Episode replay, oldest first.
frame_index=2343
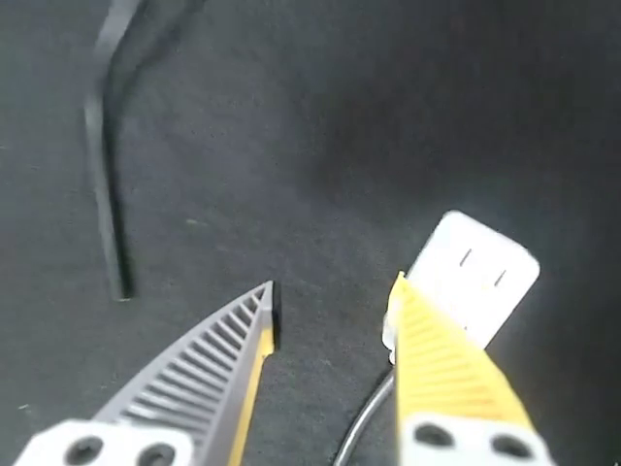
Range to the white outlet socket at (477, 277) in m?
about 0.141 m
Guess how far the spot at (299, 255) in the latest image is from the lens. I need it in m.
about 0.158 m
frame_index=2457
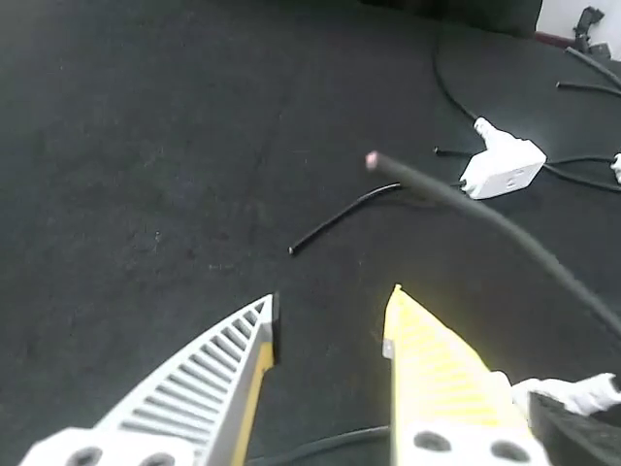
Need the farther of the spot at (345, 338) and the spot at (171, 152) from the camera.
the spot at (171, 152)
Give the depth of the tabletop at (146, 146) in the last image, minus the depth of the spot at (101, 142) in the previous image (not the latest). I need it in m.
0.126 m
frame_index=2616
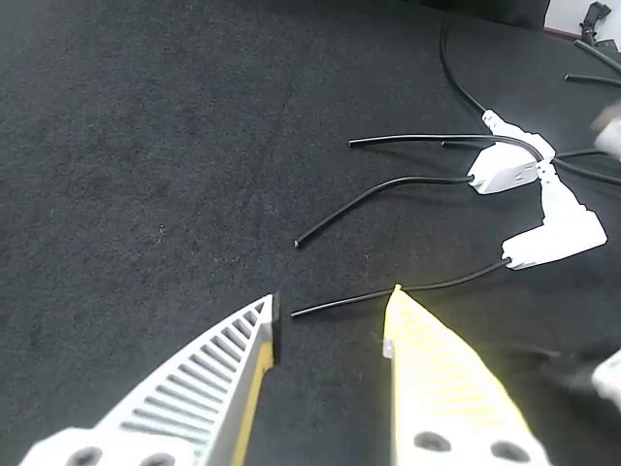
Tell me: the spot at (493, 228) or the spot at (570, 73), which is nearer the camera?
the spot at (493, 228)
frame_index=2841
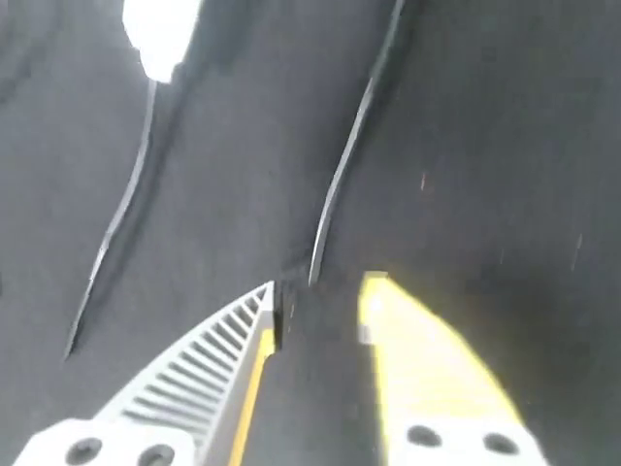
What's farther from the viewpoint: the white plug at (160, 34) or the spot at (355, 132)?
the spot at (355, 132)
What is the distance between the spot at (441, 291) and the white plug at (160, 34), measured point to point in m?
about 0.143 m
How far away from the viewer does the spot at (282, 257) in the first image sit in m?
about 0.159 m
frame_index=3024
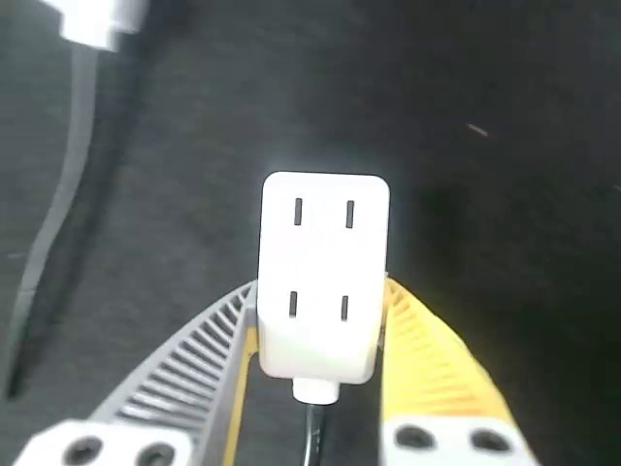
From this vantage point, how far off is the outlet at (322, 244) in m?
about 0.108 m
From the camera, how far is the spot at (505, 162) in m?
about 0.126 m
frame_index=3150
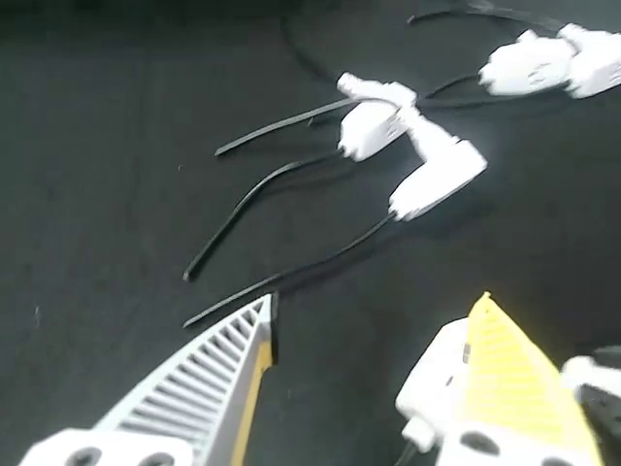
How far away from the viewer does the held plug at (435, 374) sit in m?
about 0.188 m
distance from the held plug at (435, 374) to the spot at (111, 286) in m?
about 0.168 m
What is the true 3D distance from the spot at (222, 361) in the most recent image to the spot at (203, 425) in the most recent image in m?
about 0.019 m
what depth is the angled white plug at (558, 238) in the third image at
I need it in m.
about 0.249 m
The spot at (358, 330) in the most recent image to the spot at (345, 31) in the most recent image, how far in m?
about 0.249 m
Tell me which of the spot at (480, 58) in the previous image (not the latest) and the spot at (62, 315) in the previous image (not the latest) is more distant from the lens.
the spot at (62, 315) in the previous image (not the latest)
